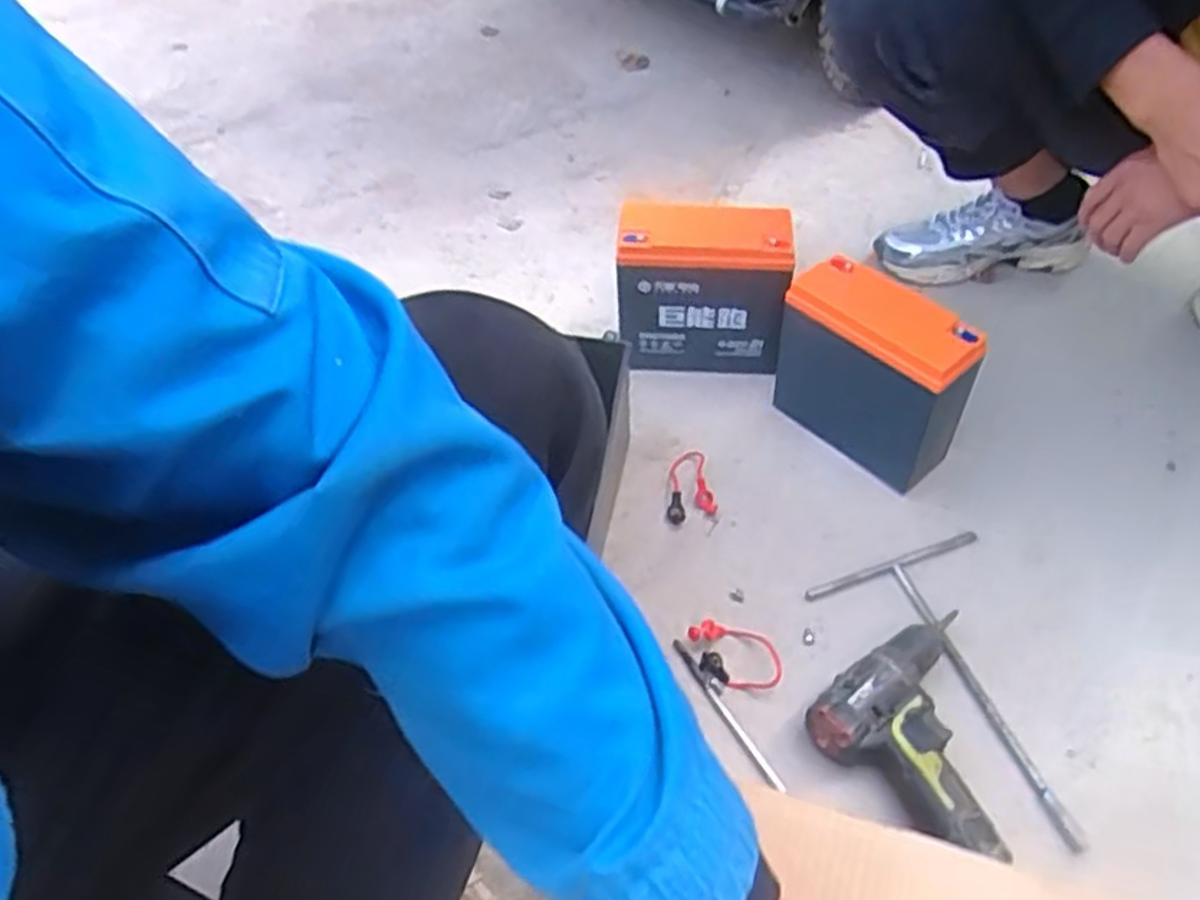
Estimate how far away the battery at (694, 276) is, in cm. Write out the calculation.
Opposite edges: (615, 268), (794, 268)
Actual span ≈ 19.5 cm
Span in the image = 794 − 615 = 179 px
Focal length ≈ 880 px
Distance from the camera = focal length × actual span / span in the image = 880 × 19.5 / 179 = 95.9 cm
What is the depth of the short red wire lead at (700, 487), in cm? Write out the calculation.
Opposite edges: (684, 451), (684, 522)
Actual span ≈ 7.1 cm
Span in the image = 522 − 451 = 71 px
Distance from the camera = focal length × actual span / span in the image = 880 × 7.1 / 71 = 88.0 cm
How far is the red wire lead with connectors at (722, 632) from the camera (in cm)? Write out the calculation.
Opposite edges: (707, 617), (772, 690)
Actual span ≈ 8.3 cm
Span in the image = √((772 − 707)² + (690 − 617)²) = 98 px
Distance from the camera = focal length × actual span / span in the image = 880 × 8.3 / 98 = 74.5 cm
